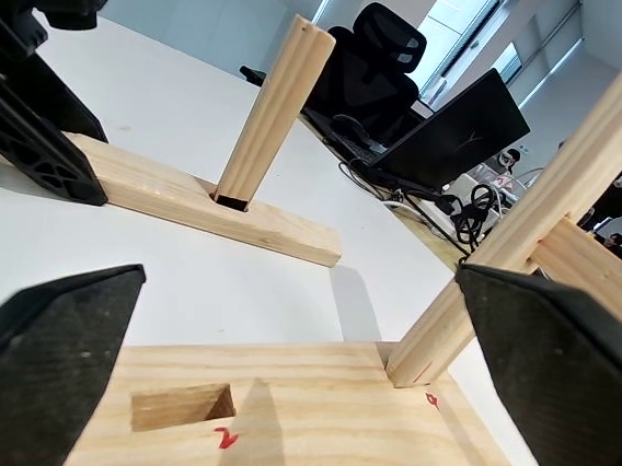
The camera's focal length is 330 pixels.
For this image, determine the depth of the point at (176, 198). 22.3 cm
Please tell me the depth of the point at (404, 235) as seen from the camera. 48.5 cm
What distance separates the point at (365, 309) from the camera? 27.9 cm
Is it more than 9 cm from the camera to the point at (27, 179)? Yes
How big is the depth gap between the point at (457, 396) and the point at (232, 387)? 8.0 cm
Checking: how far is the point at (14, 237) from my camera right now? 15.5 cm
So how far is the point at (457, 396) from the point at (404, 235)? 29.6 cm
